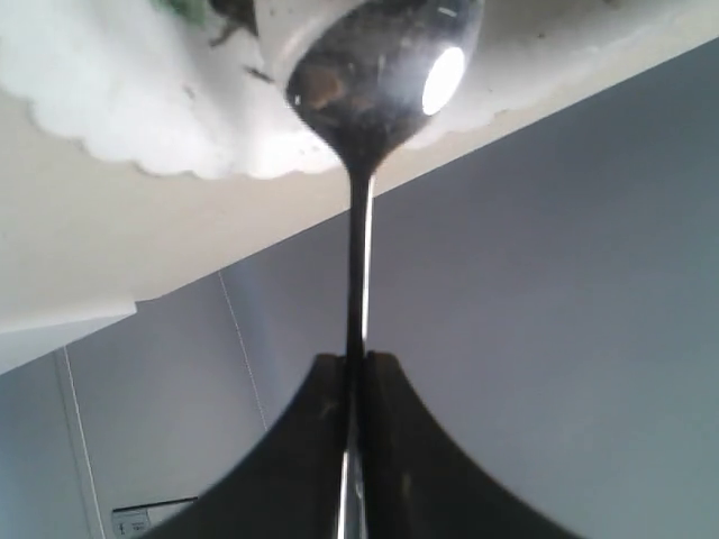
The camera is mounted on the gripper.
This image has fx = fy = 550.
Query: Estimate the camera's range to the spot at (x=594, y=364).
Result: 760 mm
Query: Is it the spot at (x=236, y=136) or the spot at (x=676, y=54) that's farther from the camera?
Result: The spot at (x=676, y=54)
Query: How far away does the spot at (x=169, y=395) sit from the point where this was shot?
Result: 1186 mm
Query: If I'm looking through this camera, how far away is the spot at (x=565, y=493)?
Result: 789 mm
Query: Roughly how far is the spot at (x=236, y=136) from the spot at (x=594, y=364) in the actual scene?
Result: 752 mm
